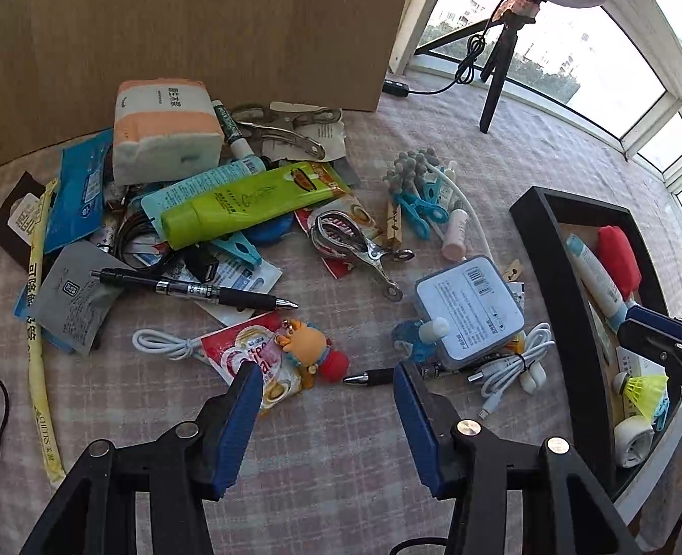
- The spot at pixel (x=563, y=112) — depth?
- 51.6 centimetres
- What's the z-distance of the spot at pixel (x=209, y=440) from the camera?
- 7.1 centimetres
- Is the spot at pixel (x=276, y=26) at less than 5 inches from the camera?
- no
